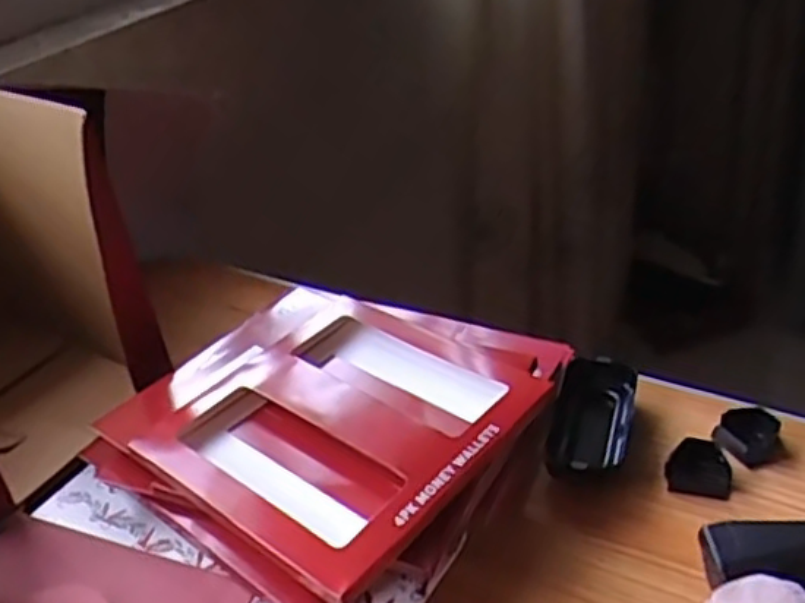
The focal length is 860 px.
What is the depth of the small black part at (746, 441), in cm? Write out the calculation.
Edge pixels: (711, 437), (780, 437)
True size ≈ 4.6 cm
Apparent size = 780 - 711 = 69 px
Depth = focal length × true size / apparent size = 860 × 4.6 / 69 = 57.3 cm
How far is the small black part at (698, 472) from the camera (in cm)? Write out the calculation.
Edge pixels: (664, 469), (731, 469)
True size ≈ 4.4 cm
Apparent size = 731 - 664 = 67 px
Depth = focal length × true size / apparent size = 860 × 4.4 / 67 = 56.5 cm
